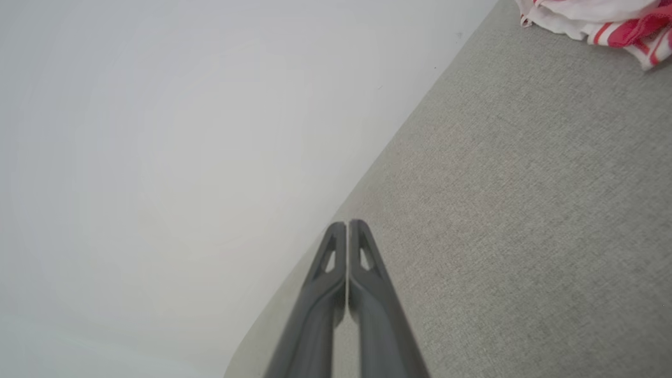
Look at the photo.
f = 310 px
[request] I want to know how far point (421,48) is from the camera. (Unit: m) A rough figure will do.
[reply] Looks like 0.51 meters.
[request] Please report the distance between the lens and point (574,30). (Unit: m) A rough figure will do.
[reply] Close to 0.21 meters.
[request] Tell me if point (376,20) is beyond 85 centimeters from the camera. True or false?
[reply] False
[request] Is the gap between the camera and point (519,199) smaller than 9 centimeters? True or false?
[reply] False
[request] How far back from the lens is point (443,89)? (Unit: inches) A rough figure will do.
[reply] About 14 inches.
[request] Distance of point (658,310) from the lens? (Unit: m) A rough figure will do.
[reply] I'd estimate 0.12 meters.
